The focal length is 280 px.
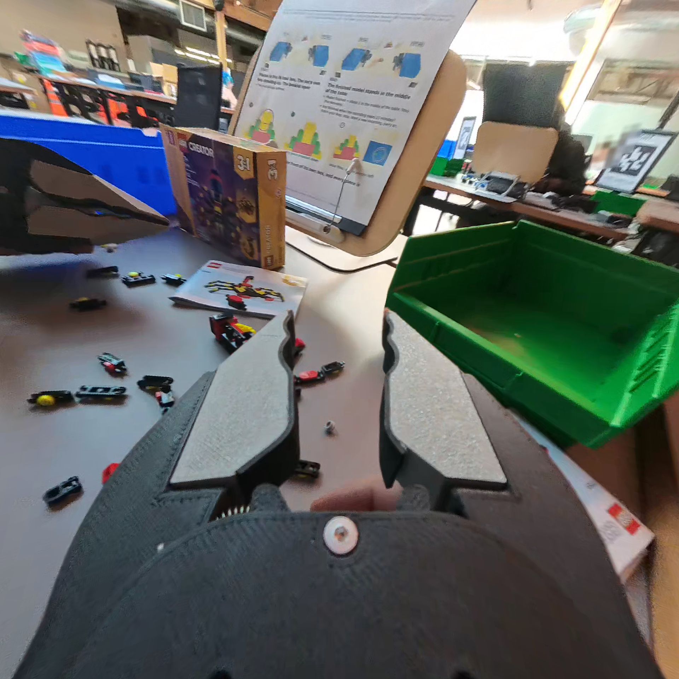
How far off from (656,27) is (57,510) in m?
7.29

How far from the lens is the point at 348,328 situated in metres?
0.32

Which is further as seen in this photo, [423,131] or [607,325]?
[607,325]

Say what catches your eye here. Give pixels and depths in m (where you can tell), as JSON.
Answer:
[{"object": "wooden stand", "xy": [440, 119], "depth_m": 0.310}, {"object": "booklet", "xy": [242, 290]}, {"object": "grey table", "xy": [110, 331], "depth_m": 0.255}, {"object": "green bin", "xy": [551, 331], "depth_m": 0.377}]

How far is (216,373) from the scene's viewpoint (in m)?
0.09

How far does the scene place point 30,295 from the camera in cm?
27.8

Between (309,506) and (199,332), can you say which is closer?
(309,506)

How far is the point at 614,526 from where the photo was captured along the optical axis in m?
0.18

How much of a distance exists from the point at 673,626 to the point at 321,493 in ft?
0.58

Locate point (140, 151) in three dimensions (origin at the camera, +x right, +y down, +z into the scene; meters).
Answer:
(-0.295, -0.278, 0.422)

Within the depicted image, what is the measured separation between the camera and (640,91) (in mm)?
4173

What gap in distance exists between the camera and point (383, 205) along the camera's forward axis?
338 mm

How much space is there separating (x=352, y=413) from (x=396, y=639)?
7.30 inches

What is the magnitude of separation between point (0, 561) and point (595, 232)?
168.4 cm

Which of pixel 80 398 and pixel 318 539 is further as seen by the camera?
pixel 80 398

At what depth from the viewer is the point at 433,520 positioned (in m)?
0.05

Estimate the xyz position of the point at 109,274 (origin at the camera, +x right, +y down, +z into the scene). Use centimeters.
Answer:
(-26.4, -7.4, 32.8)

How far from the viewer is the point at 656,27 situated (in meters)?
3.90
